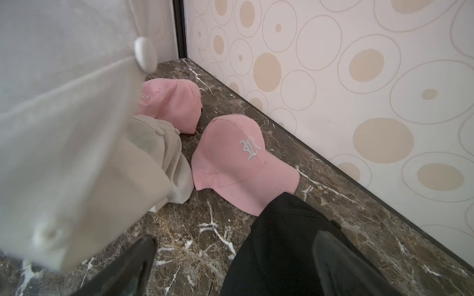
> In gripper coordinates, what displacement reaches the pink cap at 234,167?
0.5 centimeters left, 8.8 centimeters down, 20.8 centimeters forward
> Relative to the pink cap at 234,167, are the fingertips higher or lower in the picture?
lower
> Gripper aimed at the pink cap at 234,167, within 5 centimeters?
no
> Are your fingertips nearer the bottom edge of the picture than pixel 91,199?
yes
